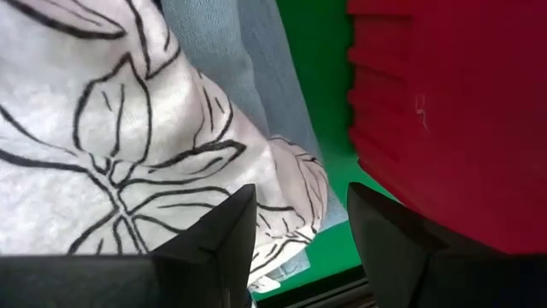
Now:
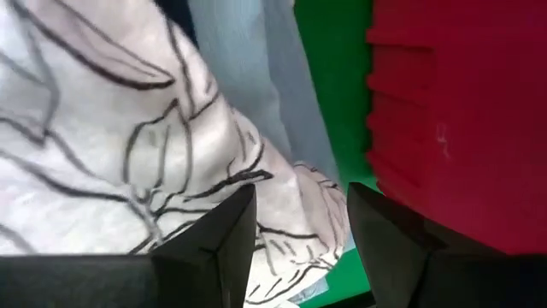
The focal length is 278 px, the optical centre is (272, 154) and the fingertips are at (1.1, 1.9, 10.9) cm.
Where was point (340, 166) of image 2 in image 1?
[320, 141]
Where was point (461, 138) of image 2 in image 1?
[439, 108]
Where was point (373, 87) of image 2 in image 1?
[354, 61]
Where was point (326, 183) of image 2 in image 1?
[303, 156]
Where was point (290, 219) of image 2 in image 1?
[263, 190]
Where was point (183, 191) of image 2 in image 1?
[143, 159]
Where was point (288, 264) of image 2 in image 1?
[263, 237]
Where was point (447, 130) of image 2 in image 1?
[426, 101]
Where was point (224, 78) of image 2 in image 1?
[195, 45]
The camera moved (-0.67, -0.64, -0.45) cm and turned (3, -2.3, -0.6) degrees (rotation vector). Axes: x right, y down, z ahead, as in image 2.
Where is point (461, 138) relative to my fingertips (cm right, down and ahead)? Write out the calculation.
Match in image 1: (439, 108)
Lens distortion: small
Corrected for the turn = (439, 108) rotated by (-3, 2.3, 0.6) degrees = (454, 124)
Parallax in y = 124 - 138 = -14 px
Pixels from centre = 124 - 154 = -30 px
Depth = (focal length × move down - pixels from centre × move ahead) / parallax = (278 × (-0.64) - (-30) × (-0.45)) / (-14) = (-177.92 - 13.5) / (-14) = -191.42 / (-14) = 13.7 cm
Right of the camera = (x - centre x) × depth / focal length = (461 - 272) × 13.7 / 278 = 9.3 cm
Down from the camera = (y - centre y) × depth / focal length = (138 - 154) × 13.7 / 278 = -0.8 cm
Offset = (right, down, depth) - fingertips = (9.3, -0.8, 13.7) - (1.1, 1.9, 10.9) = (8.2, -2.7, 2.8) cm
If I closed now, would that point be between the fingertips? no
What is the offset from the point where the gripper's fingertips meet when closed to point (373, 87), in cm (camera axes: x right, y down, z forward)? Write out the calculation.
Match in image 1: (354, 61)
Lens distortion: small
Corrected for the turn = (354, 61) rotated by (-3, 2.3, 0.6) degrees = (366, 77)
Parallax in y = 77 - 87 = -10 px
Pixels from centre = 77 - 154 = -77 px
Depth = (focal length × move down - pixels from centre × move ahead) / parallax = (278 × (-0.64) - (-77) × (-0.45)) / (-10) = (-177.92 - 34.65) / (-10) = -212.57 / (-10) = 21.3 cm
Right of the camera = (x - centre x) × depth / focal length = (373 - 272) × 21.3 / 278 = 7.7 cm
Down from the camera = (y - centre y) × depth / focal length = (87 - 154) × 21.3 / 278 = -5.1 cm
Offset = (right, down, depth) - fingertips = (7.7, -5.1, 21.3) - (1.1, 1.9, 10.9) = (6.6, -7.0, 10.4) cm
If I closed now, would that point be between the fingertips? no
